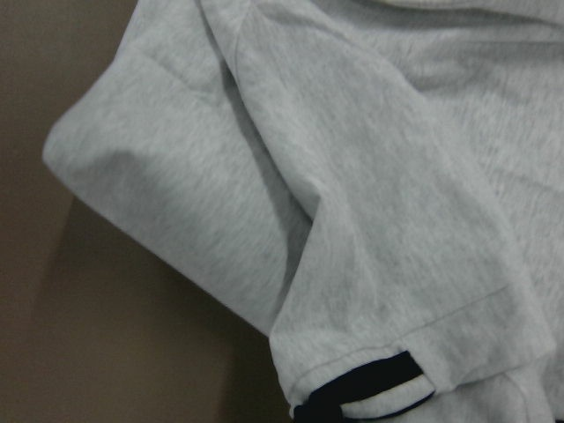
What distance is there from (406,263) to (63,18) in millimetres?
252

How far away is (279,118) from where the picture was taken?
18.7cm

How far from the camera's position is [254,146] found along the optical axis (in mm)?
189

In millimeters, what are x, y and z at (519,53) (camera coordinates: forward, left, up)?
(225, -131, 87)

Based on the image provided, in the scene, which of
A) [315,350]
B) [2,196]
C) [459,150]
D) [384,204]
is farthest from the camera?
[2,196]

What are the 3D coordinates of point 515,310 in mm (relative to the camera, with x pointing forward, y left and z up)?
(173, -99, -43)

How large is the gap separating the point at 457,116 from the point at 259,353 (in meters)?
0.16

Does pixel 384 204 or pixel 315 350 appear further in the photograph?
pixel 384 204

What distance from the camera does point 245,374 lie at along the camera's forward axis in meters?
0.21

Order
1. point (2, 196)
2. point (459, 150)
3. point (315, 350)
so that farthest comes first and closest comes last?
1. point (2, 196)
2. point (459, 150)
3. point (315, 350)

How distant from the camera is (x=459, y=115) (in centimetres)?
22.0

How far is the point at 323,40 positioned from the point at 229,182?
8.7 centimetres

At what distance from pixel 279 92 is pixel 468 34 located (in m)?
0.11

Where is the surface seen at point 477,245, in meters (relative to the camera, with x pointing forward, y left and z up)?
(0.178, -0.085, -0.015)

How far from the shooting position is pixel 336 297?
165 millimetres

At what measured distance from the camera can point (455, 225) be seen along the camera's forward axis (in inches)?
7.11

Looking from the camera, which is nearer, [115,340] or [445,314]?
[445,314]

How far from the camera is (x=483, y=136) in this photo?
215 millimetres

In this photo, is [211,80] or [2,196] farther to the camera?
[2,196]

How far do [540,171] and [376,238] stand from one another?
0.345ft

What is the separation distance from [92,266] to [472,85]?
232 millimetres

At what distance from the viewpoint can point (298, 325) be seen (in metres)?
0.16

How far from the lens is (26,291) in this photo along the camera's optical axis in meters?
0.22
